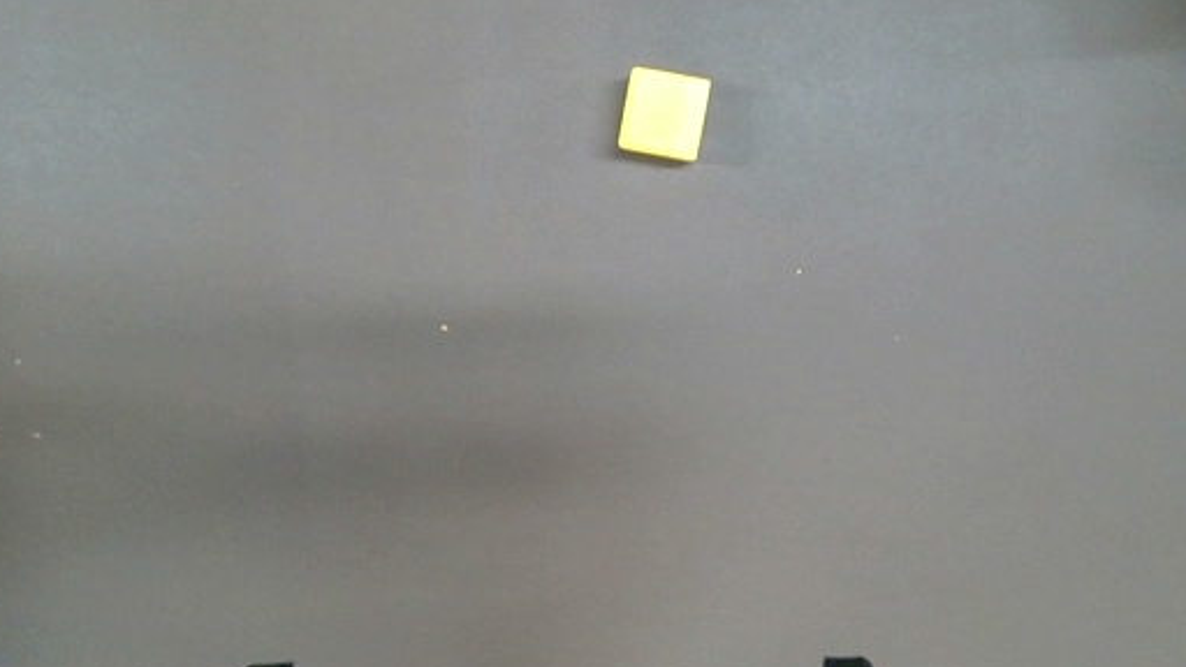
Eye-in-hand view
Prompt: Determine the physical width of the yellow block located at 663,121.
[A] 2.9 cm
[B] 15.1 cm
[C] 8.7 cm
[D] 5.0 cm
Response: D

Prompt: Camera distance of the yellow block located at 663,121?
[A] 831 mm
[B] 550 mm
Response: B

